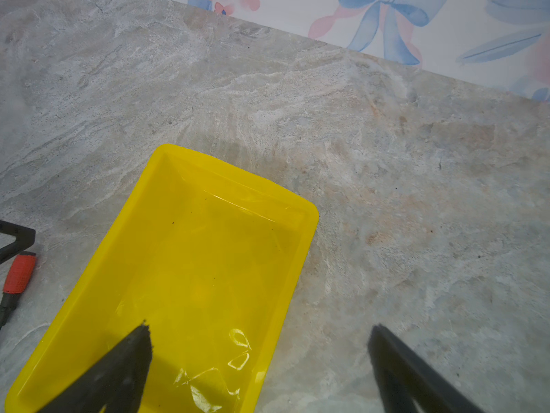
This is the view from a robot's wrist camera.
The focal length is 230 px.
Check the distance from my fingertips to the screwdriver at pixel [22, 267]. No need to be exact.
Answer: 32 cm
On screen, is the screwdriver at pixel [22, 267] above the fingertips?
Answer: yes
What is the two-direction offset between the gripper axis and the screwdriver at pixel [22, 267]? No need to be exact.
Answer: left by 27 cm; down by 9 cm
